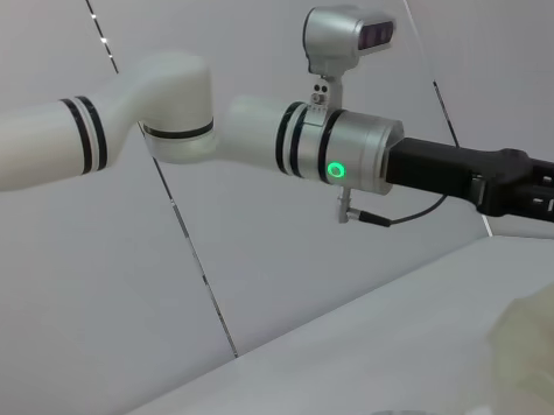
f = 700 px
Less than 80cm from the camera: is that where the point at (463, 253) is? Return a boolean.
false
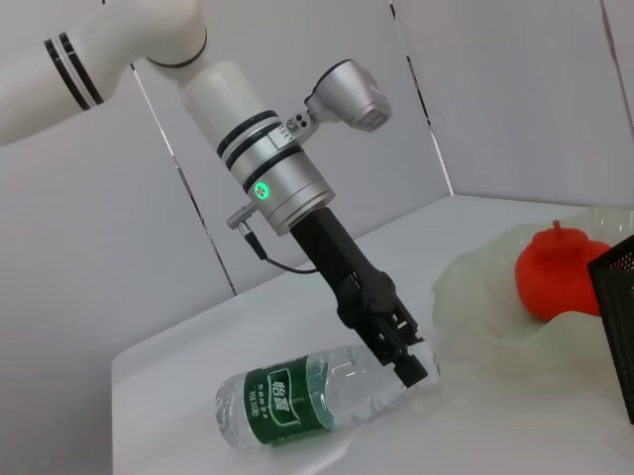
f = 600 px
Less than 40cm from the camera: is that where the point at (422, 197) is? Return a boolean.
false
